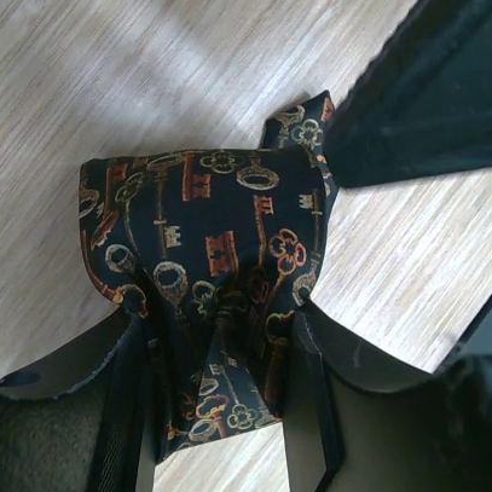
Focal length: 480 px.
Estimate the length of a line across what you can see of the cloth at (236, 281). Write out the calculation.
True size ~ 7.1 cm
Edge pixels: (199, 152), (276, 420)
Size in the image = sqrt((276 - 199)**2 + (420 - 152)**2) = 279 px
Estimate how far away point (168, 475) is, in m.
0.20
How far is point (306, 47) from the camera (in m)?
0.17
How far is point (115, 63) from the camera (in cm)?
14.9
